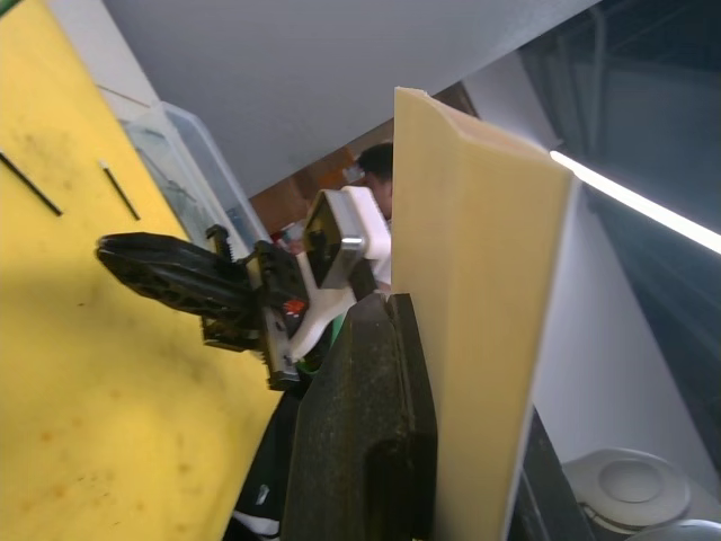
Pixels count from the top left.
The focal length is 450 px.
Query: The surface at column 81, row 191 closer than 58 centimetres to the lens? (Y/N)
Result: Y.
Query: Please report the distance between the lens and the surface at column 628, row 455. Round it. Spell it out.
Result: Thirty-one centimetres.
Query: From where this photo was taken, how far away is the surface at column 140, row 167? Round it. Spell it out.
Result: Forty-three centimetres.
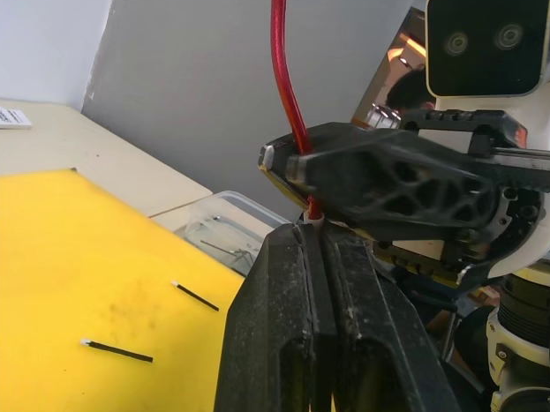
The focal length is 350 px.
Query: The surface at column 278, row 218 closer than 30 centimetres to the lens? (Y/N)
Result: N.
Query: Please report the distance between the lens and the surface at column 457, row 42. Round it. Spell it out.
Result: Thirteen centimetres.
Query: From where this photo was taken, how far away is the surface at column 104, row 93? Round it. Spell it out.
Result: Seventy-seven centimetres.
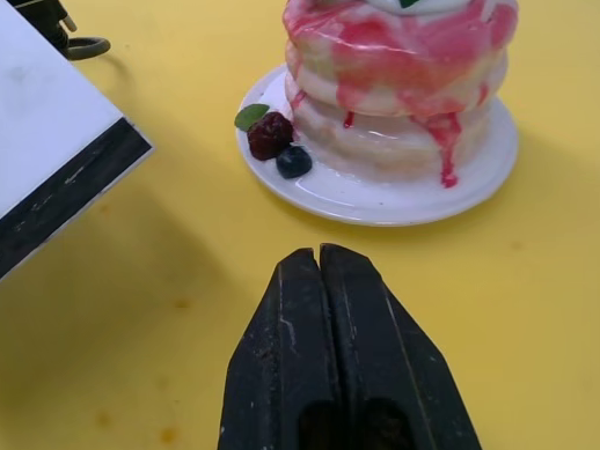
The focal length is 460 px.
Query: The surface at column 265, row 149 closer than 10 centimetres to the lens? (Y/N)
Result: N.
Query: Please report the distance between the lens and the surface at column 403, row 35. Round it. Spell it out.
Result: Fourteen centimetres.
Query: From where this photo was taken, how far away is the surface at column 352, row 98? Round it. Spell it out.
Result: Sixteen centimetres.
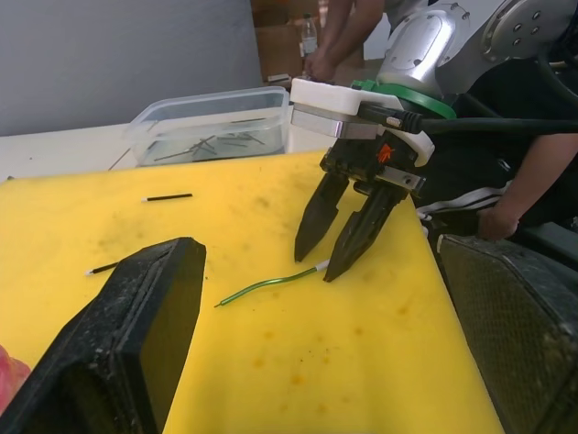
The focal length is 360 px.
Query: The surface at column 330, row 294 closer than 12 centimetres to the lens? (Y/N)
Result: N.
Query: Please report the distance between the lens and the surface at column 322, row 361. Round it. Spell it out.
Result: Twenty centimetres.
Query: From where this photo was taken, how far away is the surface at column 416, row 307? Round it. Spell it out.
Result: Twenty-two centimetres.
